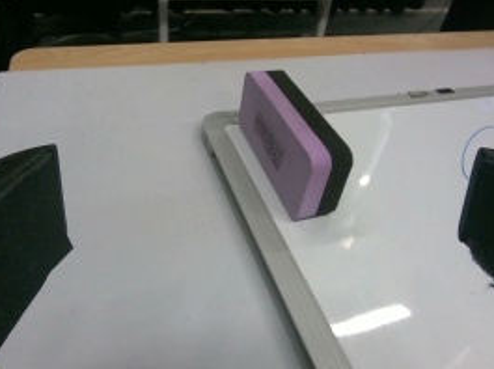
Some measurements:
(1) The whiteboard located at (396, 306) doesn't move. Which way, right or left, does the eraser need to travel in the image to reach it?
Solution: right
(2) Say whether the eraser appears up or down from the whiteboard located at (396, 306) in the image.
Solution: up
